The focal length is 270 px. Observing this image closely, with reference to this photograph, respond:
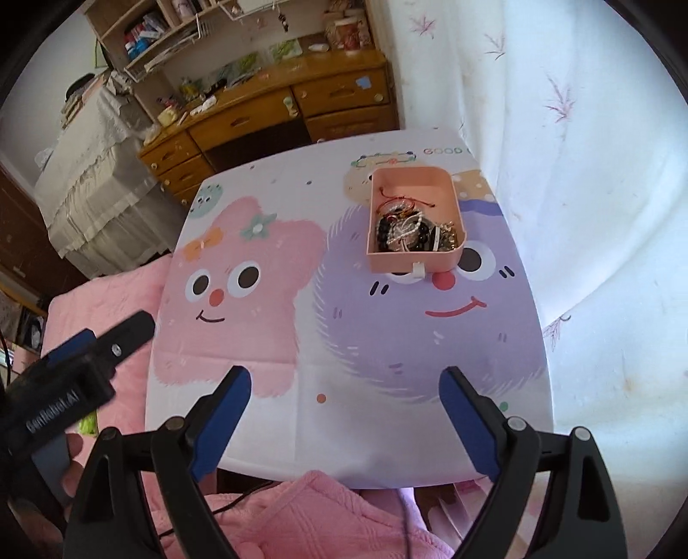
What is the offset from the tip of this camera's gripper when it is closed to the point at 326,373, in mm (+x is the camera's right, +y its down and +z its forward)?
(-25, 64, 200)

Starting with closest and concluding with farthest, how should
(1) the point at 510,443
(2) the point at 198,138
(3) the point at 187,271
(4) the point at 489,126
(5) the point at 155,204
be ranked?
(1) the point at 510,443 < (4) the point at 489,126 < (3) the point at 187,271 < (2) the point at 198,138 < (5) the point at 155,204

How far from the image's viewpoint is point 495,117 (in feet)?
1.036

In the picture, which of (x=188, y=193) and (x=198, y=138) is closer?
(x=198, y=138)

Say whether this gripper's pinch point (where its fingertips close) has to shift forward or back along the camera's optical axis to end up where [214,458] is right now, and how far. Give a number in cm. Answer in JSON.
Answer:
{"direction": "back", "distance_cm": 5.8}

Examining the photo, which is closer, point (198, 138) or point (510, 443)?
point (510, 443)

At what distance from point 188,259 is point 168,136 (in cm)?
83.0

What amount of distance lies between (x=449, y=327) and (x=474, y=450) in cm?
25.9

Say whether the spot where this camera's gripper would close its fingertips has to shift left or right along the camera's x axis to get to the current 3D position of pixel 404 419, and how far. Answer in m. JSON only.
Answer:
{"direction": "right", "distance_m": 0.071}

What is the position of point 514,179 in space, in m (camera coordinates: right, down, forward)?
(0.232, -0.160, 0.279)

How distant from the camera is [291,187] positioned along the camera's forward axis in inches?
19.41

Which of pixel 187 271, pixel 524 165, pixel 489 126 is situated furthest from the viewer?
pixel 187 271

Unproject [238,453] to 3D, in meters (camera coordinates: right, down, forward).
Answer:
(-0.153, 0.225, 0.306)

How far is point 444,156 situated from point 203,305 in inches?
21.21

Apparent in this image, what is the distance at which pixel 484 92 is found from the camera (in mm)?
285

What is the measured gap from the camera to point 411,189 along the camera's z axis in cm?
42.0

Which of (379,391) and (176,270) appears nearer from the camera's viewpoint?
(379,391)

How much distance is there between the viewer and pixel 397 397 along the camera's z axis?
299mm

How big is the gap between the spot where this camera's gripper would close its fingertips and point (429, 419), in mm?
211

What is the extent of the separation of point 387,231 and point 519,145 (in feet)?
0.756

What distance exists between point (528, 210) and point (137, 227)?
176.0 cm

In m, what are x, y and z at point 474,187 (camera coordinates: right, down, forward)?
(0.231, -0.194, 0.399)

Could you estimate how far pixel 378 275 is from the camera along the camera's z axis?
37.0cm

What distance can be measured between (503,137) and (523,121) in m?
0.077

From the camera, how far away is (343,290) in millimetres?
373

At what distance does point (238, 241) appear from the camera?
46.4cm

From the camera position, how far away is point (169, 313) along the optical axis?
1.442 ft
